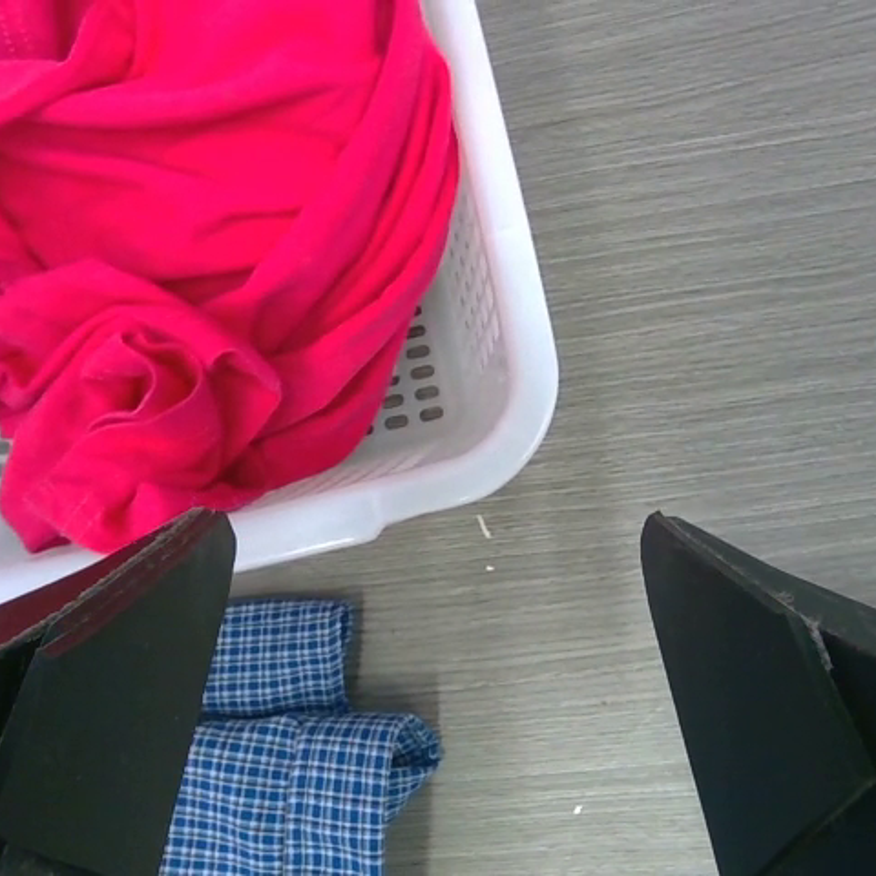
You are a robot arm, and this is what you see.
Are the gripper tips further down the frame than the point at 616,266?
yes

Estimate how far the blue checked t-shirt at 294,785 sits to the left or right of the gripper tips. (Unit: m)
0.055 m left

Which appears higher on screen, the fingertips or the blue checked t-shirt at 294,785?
the fingertips

